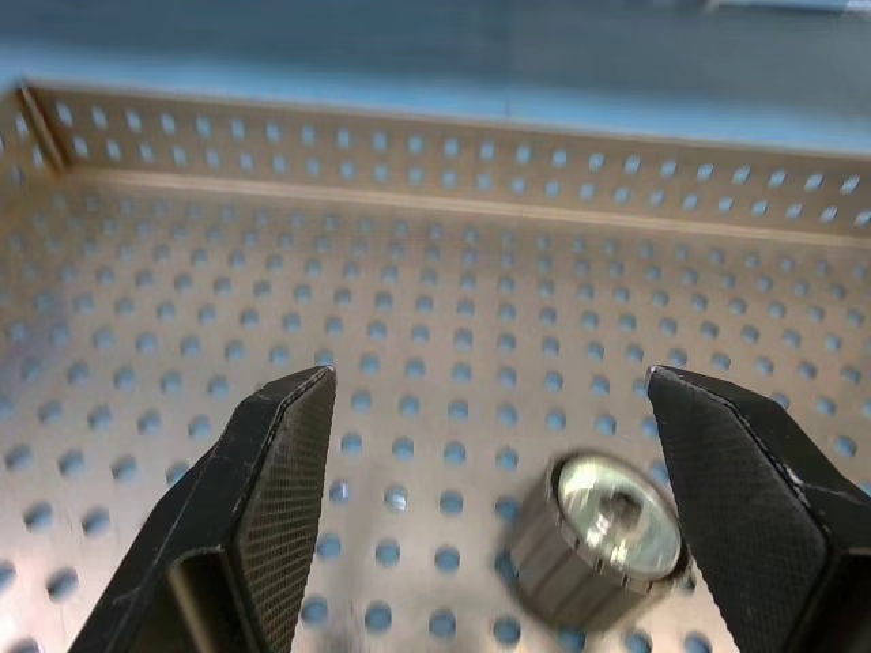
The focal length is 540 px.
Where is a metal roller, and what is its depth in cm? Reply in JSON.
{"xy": [596, 550], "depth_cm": 11.4}
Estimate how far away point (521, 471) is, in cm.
15.4
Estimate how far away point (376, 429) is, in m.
0.162
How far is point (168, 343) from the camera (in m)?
0.181
